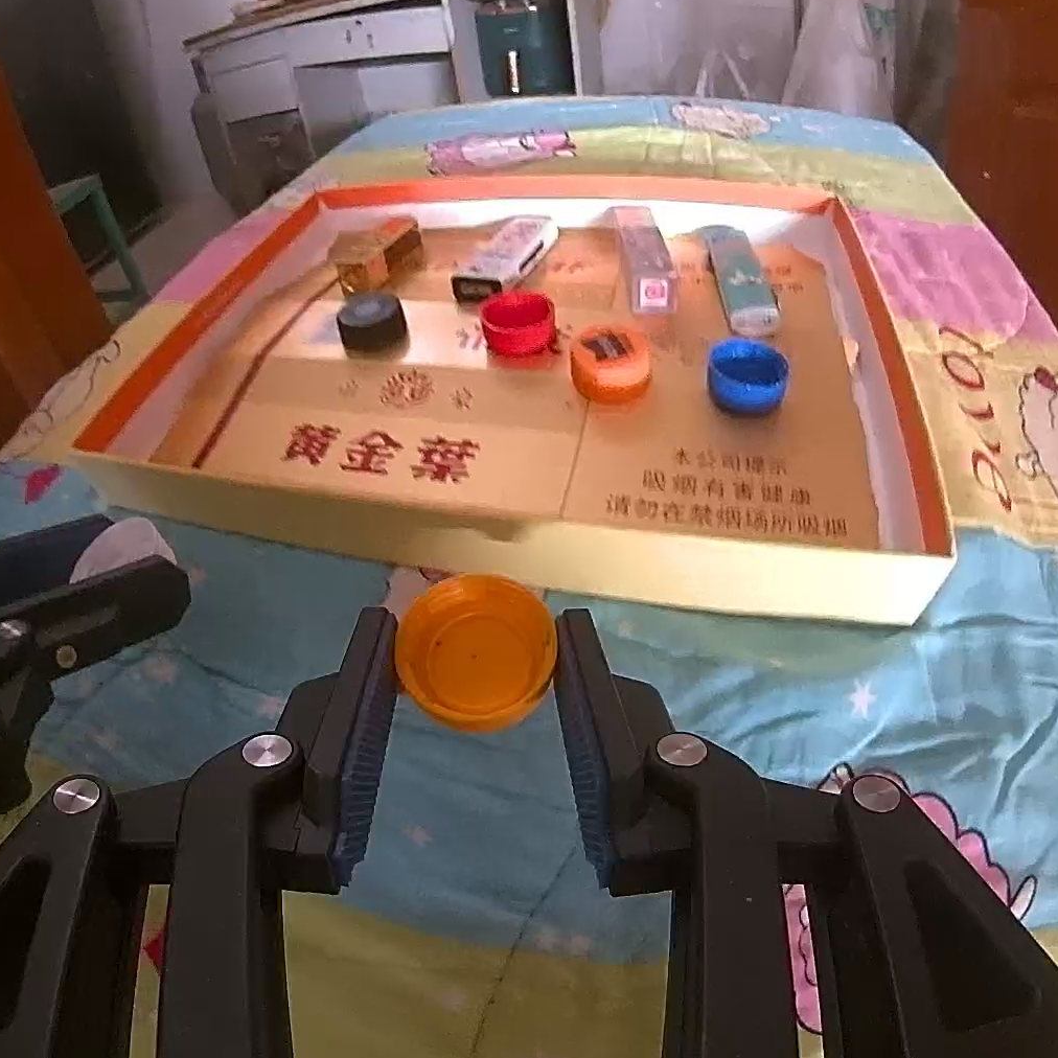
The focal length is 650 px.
Say how far the blue cap @ [744, 373] is from the orange disc @ [611, 364].
around 0.051 m
Compare the depth of the orange cap @ [478, 642] and the orange disc @ [611, 364]. Which is farther?
the orange disc
Before the grasp: does the orange disc @ [611, 364] fit within a 0.069 m grip aperture? Reply YES or NO.
YES
Compute the norm of the vector from the orange cap @ [478, 642] to the black cap @ [373, 317].
around 0.185 m
